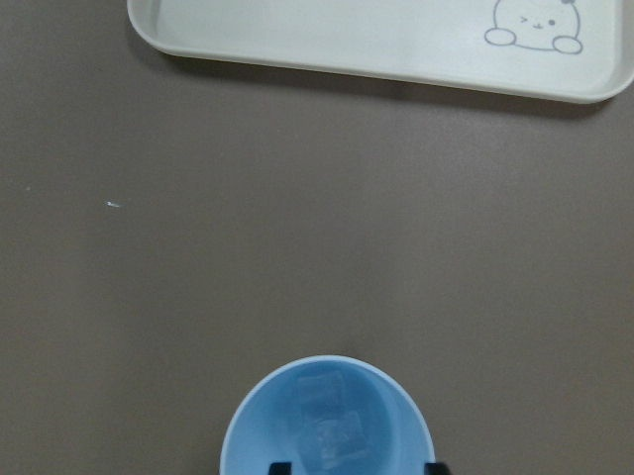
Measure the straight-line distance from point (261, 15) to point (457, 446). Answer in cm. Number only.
27.6
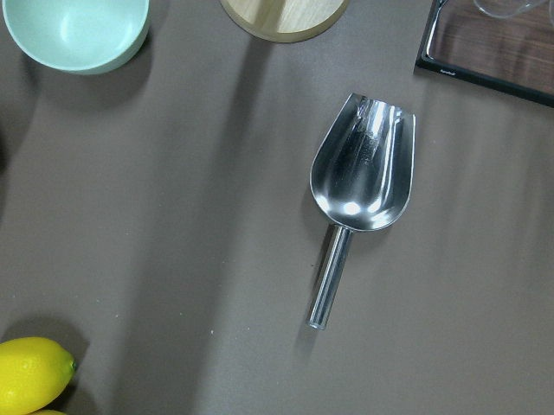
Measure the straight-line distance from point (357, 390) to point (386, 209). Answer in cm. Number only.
18.5
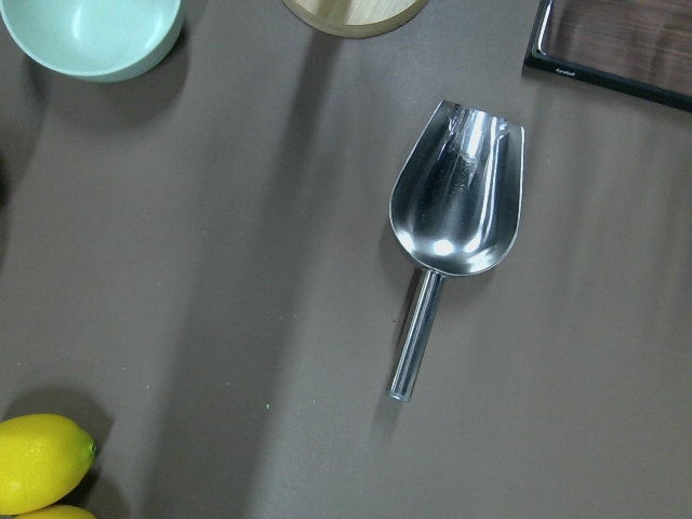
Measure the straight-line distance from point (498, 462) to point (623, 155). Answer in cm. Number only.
26.9
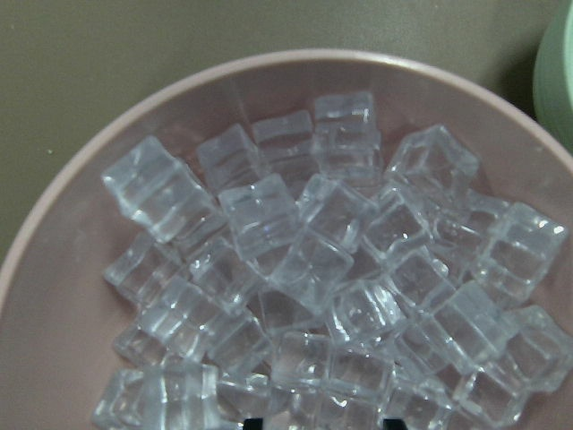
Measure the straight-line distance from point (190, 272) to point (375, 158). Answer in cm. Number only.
8.4
